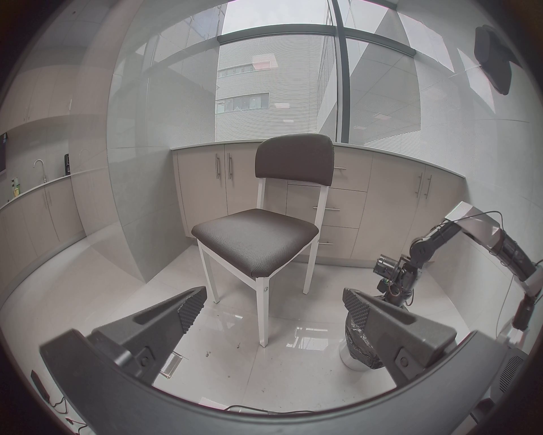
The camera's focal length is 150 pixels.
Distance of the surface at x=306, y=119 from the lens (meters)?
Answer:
1.096 m
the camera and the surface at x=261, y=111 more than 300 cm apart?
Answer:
no
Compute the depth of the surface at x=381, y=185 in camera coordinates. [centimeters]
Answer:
68.1 cm
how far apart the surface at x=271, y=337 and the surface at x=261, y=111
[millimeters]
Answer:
1601 mm
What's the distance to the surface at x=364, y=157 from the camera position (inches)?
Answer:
25.6 in
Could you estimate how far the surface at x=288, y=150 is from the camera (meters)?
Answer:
0.592 m
